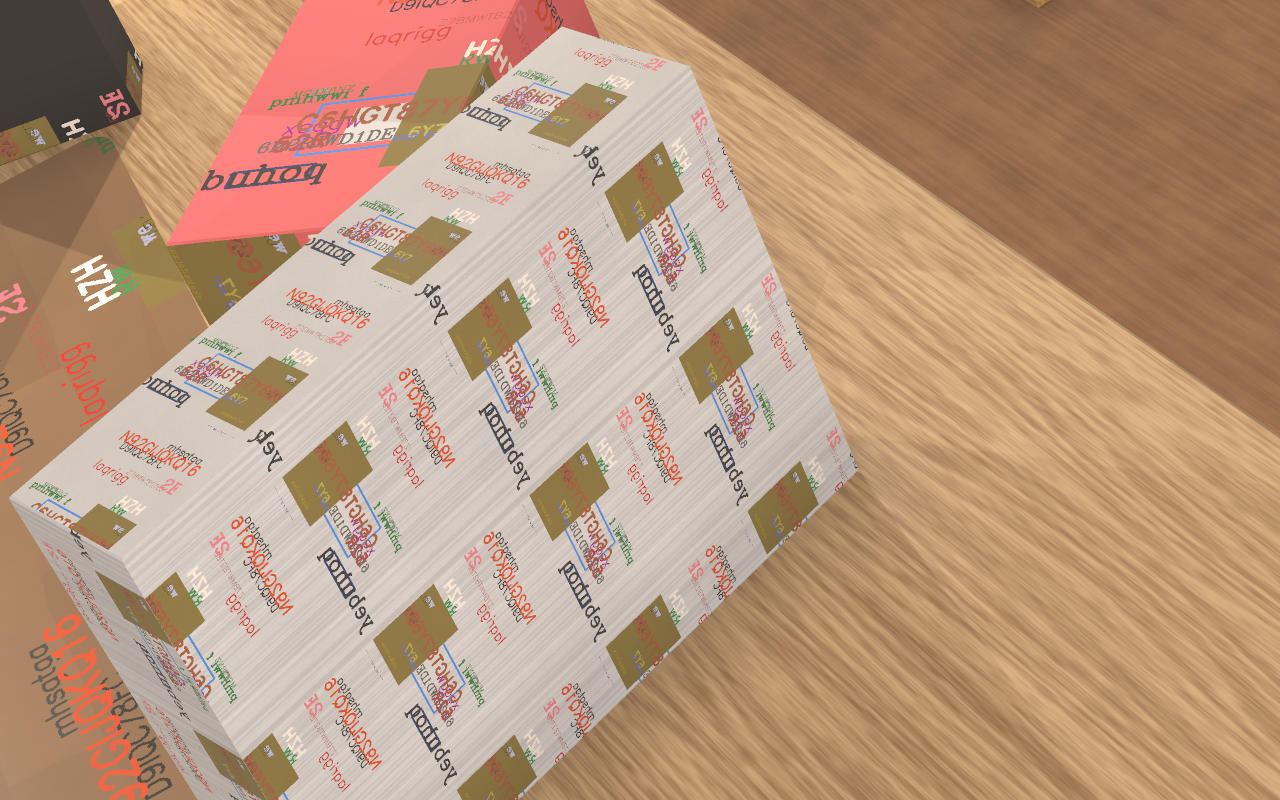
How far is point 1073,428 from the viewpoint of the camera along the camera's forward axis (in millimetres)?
1079

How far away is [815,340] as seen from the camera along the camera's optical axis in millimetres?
1158

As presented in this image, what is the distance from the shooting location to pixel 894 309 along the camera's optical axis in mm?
1156

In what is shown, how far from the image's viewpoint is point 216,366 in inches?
38.11

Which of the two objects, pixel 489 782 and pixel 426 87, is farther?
pixel 426 87

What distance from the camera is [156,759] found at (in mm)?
1112

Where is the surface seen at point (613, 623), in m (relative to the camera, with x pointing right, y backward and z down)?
(-0.008, -1.044, 0.068)

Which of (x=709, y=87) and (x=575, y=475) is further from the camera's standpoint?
(x=709, y=87)

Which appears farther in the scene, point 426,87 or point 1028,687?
point 426,87

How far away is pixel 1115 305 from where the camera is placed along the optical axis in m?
2.516

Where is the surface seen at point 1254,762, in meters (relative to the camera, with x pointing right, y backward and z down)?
(0.169, -0.948, 0.100)

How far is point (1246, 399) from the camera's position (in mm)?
2390

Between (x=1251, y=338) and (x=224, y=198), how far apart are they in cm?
133.8

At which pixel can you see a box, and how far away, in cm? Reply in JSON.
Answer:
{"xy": [455, 455], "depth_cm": 98.3}

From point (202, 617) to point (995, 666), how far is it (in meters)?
0.236

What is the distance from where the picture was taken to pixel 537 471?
1006mm

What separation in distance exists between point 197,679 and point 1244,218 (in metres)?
1.708

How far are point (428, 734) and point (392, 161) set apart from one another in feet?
0.905
